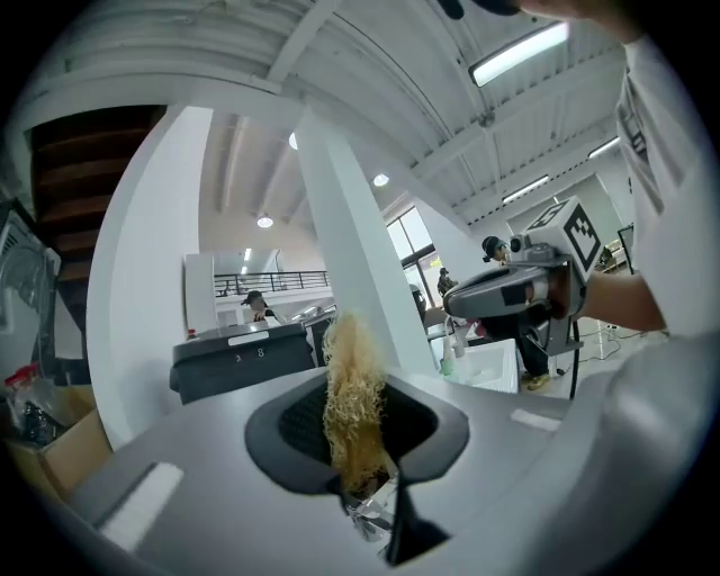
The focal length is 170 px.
Could you check if the scrubber at (354, 408) is closer to the camera than 0.15 feet? Write 1 for yes and 0 for no.
=> 0
Need the farther of pixel (232, 340) and pixel (425, 212) from the camera. Reply in plain English.
=> Of the two, pixel (232, 340) and pixel (425, 212), the farther is pixel (425, 212).
Find the depth of pixel (429, 270). No need to be exact. Reply in plain English.
=> The camera depth at pixel (429, 270) is 19 feet.
Tell me the distance from the camera to pixel (255, 286). No need to be exact. Reply in plain English.
=> Seen from the camera, pixel (255, 286) lies at a depth of 17 feet.
From the camera, how far is pixel (453, 206)? No need to be exact. Reply in plain English.
=> From the viewpoint of this photo, pixel (453, 206) is 11 feet away.
pixel (485, 304) further than 0.2 feet from cam
Write 1 for yes and 0 for no.
=> 1
how far is pixel (485, 304) from pixel (342, 153) in real life
No need to be exact. Reply in plain English.
=> Measured point to point, pixel (342, 153) and pixel (485, 304) are 3 feet apart.
